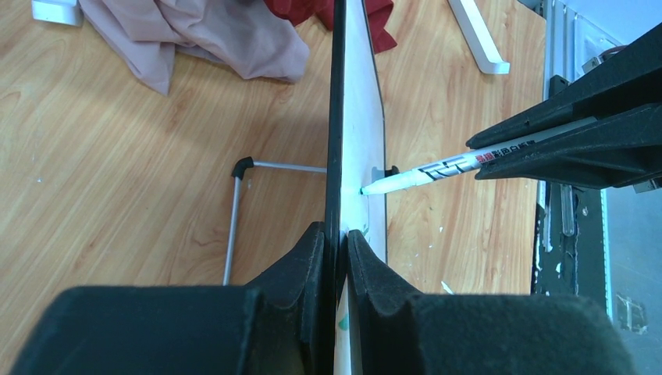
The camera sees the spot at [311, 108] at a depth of 0.375 meters.
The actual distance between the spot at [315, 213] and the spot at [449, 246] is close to 0.161 meters.
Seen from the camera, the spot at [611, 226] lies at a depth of 0.491 meters.
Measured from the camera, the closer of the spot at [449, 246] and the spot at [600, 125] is the spot at [600, 125].
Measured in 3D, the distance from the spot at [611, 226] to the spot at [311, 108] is 0.471 meters.
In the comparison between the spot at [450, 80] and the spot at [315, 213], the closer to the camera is the spot at [315, 213].
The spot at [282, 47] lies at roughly 0.365 meters from the camera.
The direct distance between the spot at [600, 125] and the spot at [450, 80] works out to 0.353 meters.
